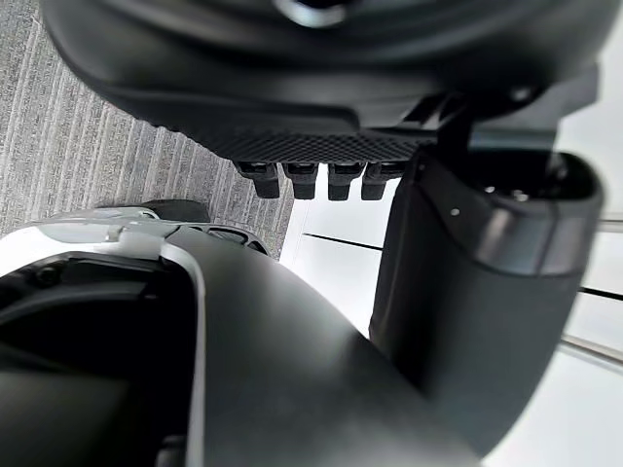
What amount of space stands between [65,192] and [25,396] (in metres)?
0.592

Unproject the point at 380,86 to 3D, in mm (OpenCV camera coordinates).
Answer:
(9, -26, 47)

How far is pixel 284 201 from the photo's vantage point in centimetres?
65.6

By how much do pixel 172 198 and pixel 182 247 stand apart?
0.531 metres

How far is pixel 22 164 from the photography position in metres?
0.453

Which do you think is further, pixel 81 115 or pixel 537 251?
pixel 81 115

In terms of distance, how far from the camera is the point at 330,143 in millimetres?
75

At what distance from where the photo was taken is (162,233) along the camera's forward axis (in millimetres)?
101

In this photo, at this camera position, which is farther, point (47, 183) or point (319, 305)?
point (47, 183)

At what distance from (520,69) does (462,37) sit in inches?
0.46

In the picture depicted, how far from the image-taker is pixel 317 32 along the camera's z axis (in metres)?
0.041

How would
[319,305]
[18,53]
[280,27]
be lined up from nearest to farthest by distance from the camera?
1. [280,27]
2. [319,305]
3. [18,53]

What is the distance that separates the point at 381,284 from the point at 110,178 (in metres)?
0.592

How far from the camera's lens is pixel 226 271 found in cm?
7.5

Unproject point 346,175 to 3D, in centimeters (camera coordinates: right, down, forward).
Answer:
(0.9, -2.9, 11.5)

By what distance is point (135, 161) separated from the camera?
1.695 ft

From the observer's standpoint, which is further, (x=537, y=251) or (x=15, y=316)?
(x=15, y=316)

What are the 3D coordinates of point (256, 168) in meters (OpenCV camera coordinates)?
(-0.027, -0.032, 0.115)

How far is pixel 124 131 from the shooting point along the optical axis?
50.3 centimetres

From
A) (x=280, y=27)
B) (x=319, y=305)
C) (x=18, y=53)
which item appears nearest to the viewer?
(x=280, y=27)

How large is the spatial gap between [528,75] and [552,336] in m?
0.045

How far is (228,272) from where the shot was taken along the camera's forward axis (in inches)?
2.95

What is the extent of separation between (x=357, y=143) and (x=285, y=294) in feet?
0.136
